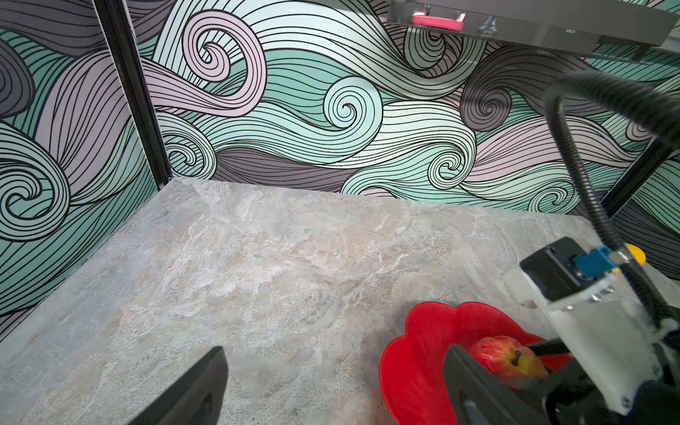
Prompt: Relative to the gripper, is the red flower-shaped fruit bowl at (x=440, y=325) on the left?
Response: no

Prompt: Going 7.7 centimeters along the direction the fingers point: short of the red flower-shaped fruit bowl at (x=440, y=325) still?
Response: yes

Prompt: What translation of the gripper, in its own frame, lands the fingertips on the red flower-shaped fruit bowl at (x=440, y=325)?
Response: right: 14.2 centimeters, down: 17.2 centimeters, forward: 16.0 centimeters

